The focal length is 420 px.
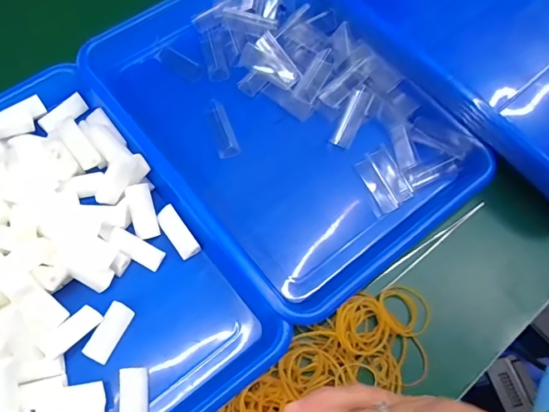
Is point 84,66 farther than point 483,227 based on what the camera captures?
No

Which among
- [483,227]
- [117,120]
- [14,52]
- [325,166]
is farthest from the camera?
[14,52]

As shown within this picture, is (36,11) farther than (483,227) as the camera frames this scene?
Yes

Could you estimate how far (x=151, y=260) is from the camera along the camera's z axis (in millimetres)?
336

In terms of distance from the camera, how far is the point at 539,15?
527mm

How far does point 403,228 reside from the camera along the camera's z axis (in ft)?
1.237

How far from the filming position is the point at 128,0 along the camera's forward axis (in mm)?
1816

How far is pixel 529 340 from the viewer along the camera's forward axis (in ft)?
2.030

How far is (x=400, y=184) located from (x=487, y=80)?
0.674 ft

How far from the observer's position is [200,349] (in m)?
0.315

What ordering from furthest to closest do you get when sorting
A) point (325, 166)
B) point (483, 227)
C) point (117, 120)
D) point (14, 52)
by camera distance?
point (14, 52) > point (483, 227) > point (325, 166) > point (117, 120)

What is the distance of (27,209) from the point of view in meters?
0.307

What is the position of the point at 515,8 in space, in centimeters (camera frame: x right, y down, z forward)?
(26.5, -21.8, 53.1)

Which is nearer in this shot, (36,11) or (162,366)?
(162,366)

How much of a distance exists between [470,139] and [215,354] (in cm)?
29.6

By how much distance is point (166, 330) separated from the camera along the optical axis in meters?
0.318

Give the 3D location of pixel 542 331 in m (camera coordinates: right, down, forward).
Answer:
(0.360, 0.176, 0.609)

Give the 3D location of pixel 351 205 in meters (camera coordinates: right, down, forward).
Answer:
(0.066, 0.002, 0.389)

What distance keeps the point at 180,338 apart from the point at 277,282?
3.57 inches

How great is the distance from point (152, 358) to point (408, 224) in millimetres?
242

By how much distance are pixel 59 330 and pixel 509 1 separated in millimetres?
581

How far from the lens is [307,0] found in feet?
1.525

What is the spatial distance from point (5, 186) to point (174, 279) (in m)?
0.155
